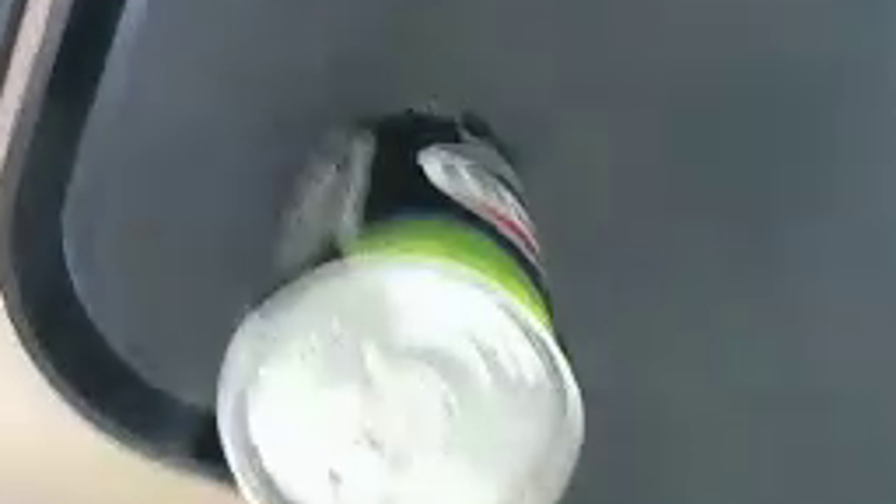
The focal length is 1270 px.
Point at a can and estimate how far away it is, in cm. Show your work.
Pixel: (397, 404)
Edge pixels: (217, 401), (552, 312)
Size in pixels = √((552 - 217)² + (401 - 312)²) = 347 px
Physical size ≈ 4.9 cm
Depth = focal length × physical size / size in pixels = 1270 × 4.9 / 347 = 17.9 cm
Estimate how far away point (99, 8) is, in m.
0.28
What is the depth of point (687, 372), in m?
0.30
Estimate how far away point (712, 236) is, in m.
0.29
